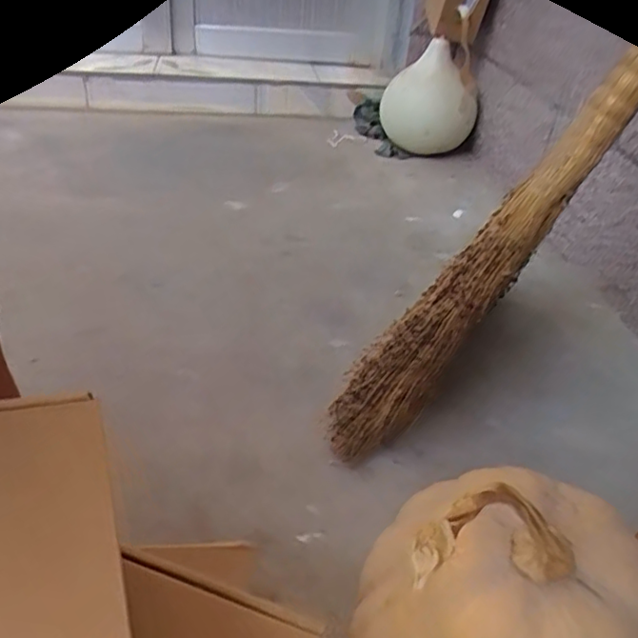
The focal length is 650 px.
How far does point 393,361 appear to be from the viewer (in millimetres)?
680

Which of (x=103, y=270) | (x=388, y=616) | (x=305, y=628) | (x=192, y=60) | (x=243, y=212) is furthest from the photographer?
(x=192, y=60)

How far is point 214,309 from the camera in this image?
36.92 inches

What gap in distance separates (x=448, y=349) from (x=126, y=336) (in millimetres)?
476

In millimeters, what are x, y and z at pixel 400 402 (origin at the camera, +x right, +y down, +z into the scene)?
(86, 88, 679)

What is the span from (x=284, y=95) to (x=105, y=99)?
437mm

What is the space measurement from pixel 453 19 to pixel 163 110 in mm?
711

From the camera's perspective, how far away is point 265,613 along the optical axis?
0.33 m

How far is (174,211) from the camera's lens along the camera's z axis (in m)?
1.16

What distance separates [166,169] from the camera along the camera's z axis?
1329mm

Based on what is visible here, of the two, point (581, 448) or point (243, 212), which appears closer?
point (581, 448)

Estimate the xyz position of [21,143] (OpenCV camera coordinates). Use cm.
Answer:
(-66.0, -39.0, 143.2)

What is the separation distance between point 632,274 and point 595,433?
30.2 cm

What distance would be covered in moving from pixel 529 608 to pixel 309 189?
3.521 feet

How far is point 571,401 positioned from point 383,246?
45.7 centimetres

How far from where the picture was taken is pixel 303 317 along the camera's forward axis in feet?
3.00

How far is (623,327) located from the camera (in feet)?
2.92

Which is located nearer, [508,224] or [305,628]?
[305,628]

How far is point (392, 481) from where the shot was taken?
0.66 m

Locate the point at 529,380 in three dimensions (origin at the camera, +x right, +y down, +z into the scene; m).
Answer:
(0.269, 0.078, 0.822)

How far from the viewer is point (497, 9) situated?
1.42 meters

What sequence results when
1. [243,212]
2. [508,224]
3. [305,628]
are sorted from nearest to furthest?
[305,628]
[508,224]
[243,212]

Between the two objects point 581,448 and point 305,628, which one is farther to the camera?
point 581,448
